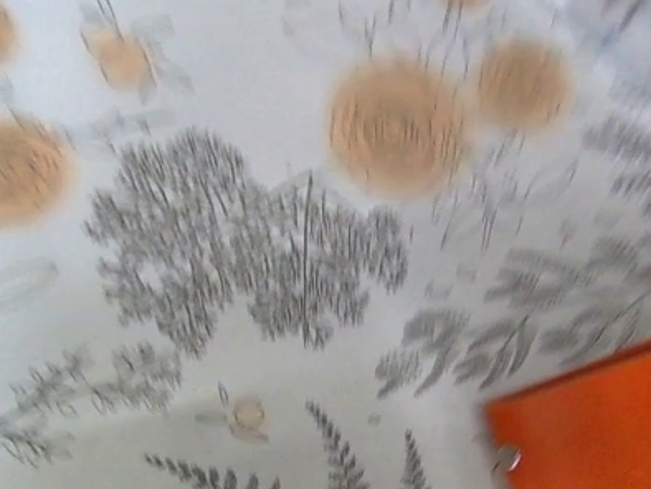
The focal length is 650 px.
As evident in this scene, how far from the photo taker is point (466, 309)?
0.182m

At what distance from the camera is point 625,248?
18.8 cm

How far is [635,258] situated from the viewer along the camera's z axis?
188mm

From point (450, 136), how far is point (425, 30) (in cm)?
3.4

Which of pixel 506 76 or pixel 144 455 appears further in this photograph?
pixel 506 76

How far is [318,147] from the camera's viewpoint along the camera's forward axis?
0.619 ft

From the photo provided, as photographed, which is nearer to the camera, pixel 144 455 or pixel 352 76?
pixel 144 455

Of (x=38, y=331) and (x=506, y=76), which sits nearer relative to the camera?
(x=38, y=331)

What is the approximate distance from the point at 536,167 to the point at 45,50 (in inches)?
5.62

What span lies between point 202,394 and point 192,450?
1.5 cm

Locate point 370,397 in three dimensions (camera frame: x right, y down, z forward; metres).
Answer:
(0.013, 0.042, 0.176)

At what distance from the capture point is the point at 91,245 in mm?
180

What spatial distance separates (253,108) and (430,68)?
5.4 cm

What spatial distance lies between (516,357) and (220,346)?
83 millimetres

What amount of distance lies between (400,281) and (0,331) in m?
0.105

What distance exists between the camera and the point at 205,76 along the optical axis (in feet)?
0.625

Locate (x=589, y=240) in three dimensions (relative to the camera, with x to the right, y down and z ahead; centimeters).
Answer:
(8.0, -0.1, 18.8)

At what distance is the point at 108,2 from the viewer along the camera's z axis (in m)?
0.193

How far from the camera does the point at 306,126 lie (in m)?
0.190

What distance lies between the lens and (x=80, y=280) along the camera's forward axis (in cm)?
17.8

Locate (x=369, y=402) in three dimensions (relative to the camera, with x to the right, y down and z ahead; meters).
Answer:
(0.012, 0.044, 0.176)
